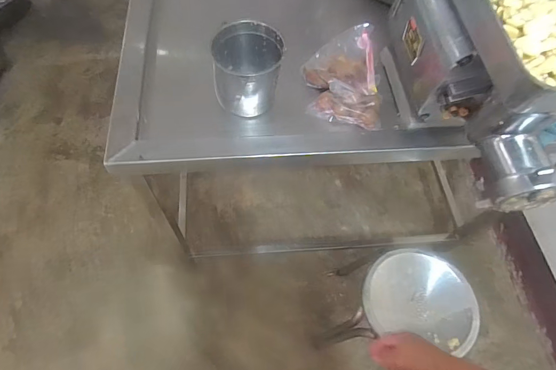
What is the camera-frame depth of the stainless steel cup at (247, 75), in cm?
65.9
